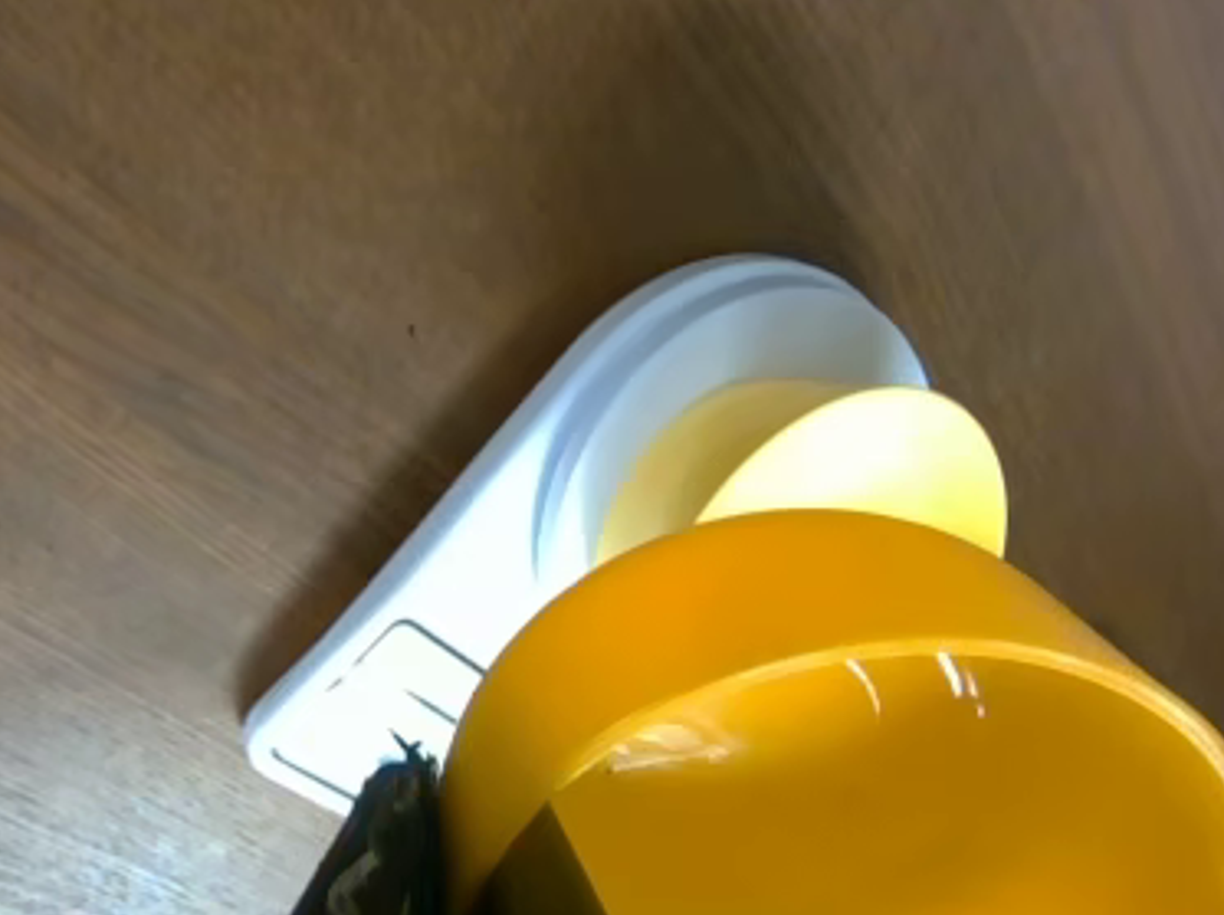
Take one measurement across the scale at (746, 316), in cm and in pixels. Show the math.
Physical size ≈ 21.5 cm
Edges: (248, 746), (846, 286)
Apparent size = √((846 − 248)² + (746 − 286)²) = 754 px
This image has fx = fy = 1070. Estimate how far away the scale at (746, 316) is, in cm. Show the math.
Depth = focal length × physical size ÷ apparent size = 1070 × 21.5 ÷ 754 = 30.5 cm
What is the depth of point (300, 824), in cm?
33.3
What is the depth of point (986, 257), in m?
0.39
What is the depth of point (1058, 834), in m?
0.10
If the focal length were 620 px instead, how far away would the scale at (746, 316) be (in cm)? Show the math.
Depth = focal length × physical size ÷ apparent size = 620 × 21.5 ÷ 754 = 17.7 cm
